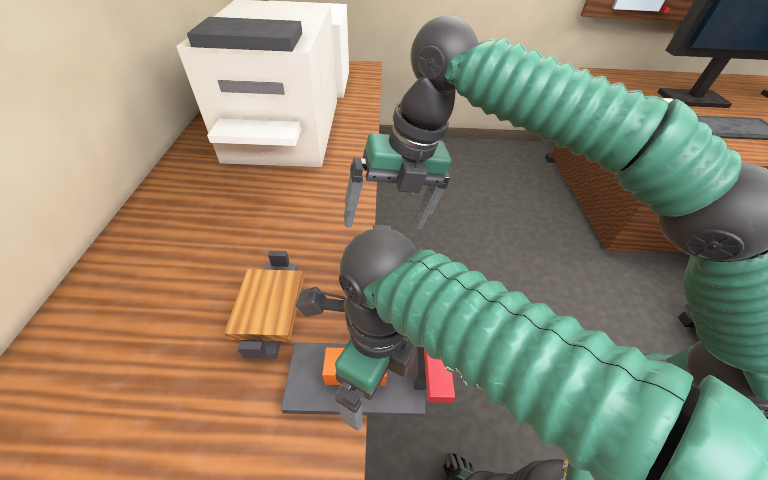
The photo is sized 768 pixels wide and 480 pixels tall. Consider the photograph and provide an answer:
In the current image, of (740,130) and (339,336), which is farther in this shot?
(740,130)

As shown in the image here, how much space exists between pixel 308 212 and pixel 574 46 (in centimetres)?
277.6

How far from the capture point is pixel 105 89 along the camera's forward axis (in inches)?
44.14

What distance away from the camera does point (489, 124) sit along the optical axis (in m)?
3.24

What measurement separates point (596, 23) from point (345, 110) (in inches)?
89.10

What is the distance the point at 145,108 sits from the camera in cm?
131.4

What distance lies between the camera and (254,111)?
123.8 cm

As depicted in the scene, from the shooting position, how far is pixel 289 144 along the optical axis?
120.0 cm

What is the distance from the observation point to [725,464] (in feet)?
0.42

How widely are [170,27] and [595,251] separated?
2715 mm

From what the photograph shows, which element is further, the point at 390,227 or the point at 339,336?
the point at 390,227

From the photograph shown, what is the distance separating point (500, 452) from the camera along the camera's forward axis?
4.923 ft

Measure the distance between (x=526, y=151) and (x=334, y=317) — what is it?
2.89m

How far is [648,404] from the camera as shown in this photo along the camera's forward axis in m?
0.15

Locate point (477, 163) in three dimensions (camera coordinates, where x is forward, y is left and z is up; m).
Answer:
(3.028, -0.830, 0.679)

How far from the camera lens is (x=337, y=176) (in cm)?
137.3

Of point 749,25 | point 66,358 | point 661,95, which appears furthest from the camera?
point 661,95

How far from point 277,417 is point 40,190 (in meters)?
0.88

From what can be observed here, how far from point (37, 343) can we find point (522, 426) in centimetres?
177.7

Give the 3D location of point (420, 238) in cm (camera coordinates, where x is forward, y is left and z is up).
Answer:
(237.3, -25.4, 1.0)

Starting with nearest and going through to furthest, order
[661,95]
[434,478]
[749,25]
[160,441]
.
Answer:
1. [160,441]
2. [434,478]
3. [749,25]
4. [661,95]

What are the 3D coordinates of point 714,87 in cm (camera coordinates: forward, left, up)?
(240.6, -233.2, 107.6)
